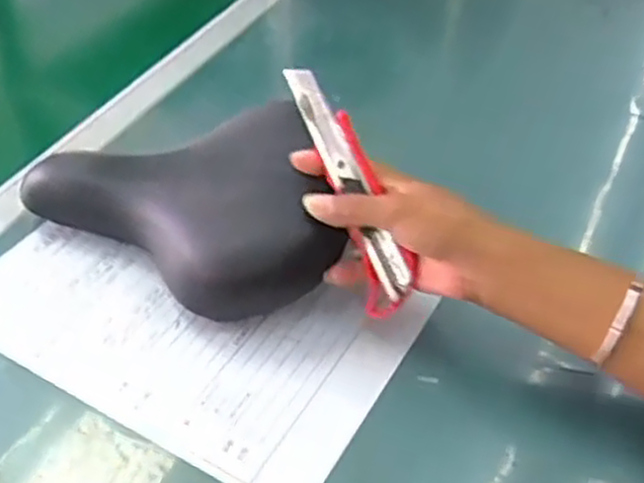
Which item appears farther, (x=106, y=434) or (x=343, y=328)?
(x=343, y=328)

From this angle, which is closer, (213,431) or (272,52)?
(213,431)

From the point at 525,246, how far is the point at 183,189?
24.4 centimetres

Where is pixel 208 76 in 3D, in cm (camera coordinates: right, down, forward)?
(-10.7, -15.7, 71.8)

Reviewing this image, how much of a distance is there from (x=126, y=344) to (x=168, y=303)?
40 millimetres

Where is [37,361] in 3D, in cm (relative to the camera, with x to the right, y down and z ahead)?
(-18.6, 7.8, 49.5)

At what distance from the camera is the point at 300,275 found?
1.590 ft

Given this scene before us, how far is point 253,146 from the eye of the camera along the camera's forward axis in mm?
551

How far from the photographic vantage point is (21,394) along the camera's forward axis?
1.556ft

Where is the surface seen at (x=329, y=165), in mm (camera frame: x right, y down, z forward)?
(5, -50, 492)

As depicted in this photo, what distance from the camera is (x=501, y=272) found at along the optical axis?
0.444 meters

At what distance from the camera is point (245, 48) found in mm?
733

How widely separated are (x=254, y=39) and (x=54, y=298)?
33.8 cm

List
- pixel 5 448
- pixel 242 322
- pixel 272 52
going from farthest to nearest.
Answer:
pixel 272 52, pixel 242 322, pixel 5 448

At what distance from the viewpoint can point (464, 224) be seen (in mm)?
443

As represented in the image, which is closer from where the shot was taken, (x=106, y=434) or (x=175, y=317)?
(x=106, y=434)

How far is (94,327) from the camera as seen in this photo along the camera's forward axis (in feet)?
1.700

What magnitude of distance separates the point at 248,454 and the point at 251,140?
229 millimetres

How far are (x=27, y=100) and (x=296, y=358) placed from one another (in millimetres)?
1006

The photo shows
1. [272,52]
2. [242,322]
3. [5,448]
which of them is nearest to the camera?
[5,448]

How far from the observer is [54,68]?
1.306 meters

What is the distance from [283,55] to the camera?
2.453ft

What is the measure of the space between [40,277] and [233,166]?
0.163m
